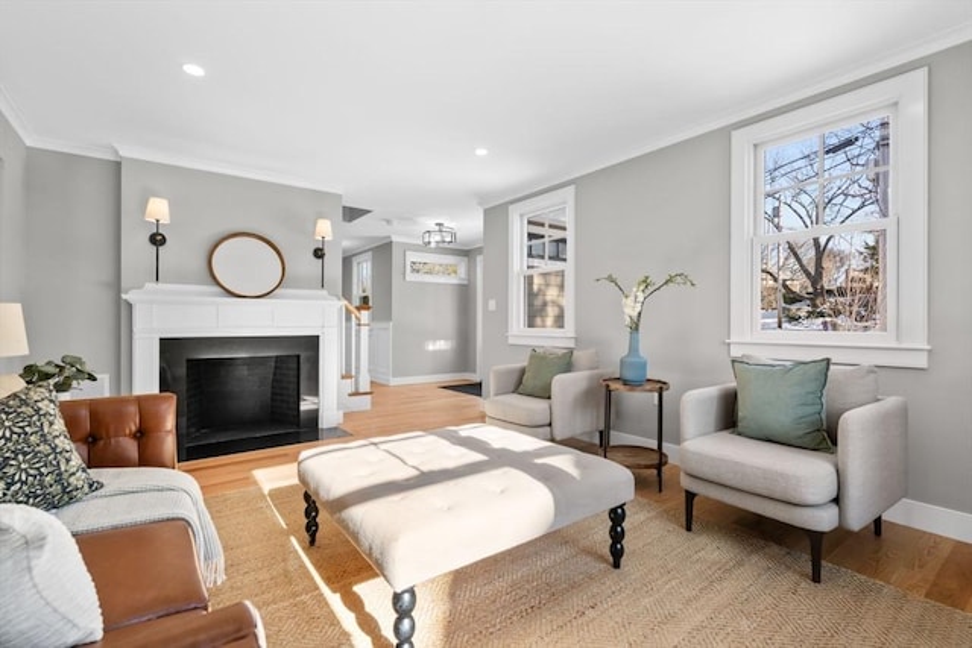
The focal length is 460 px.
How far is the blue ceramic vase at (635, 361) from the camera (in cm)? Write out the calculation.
Opposite edges: (633, 329), (633, 385)
Real size ≈ 36.8 cm
Size in the image = 385 - 329 = 56 px
Distance = focal length * real size / size in the image = 460 * 36.8 / 56 = 302.3 cm
